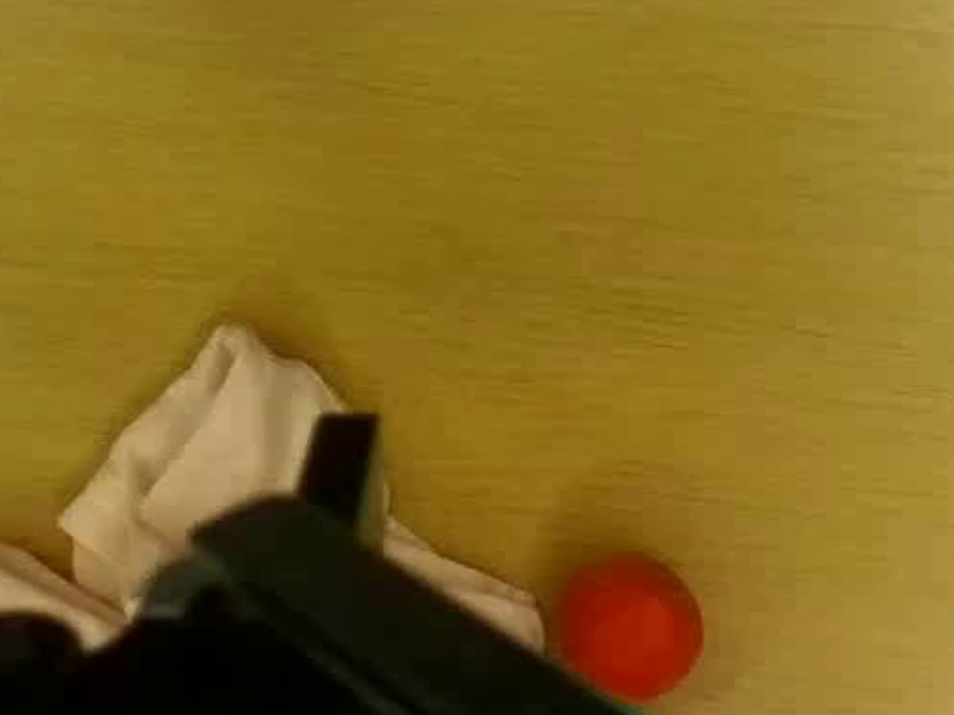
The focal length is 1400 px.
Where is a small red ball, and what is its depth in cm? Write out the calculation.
Pixel: (630, 616)
Opposite edges: (569, 585), (691, 667)
Apparent size = sqrt((691 - 569)**2 + (667 - 585)**2) = 147 px
Physical size ~ 4.4 cm
Distance from the camera = focal length * physical size / apparent size = 1400 * 4.4 / 147 = 41.9 cm
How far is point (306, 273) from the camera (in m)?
0.46
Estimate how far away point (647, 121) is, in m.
0.45
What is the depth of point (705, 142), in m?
0.44
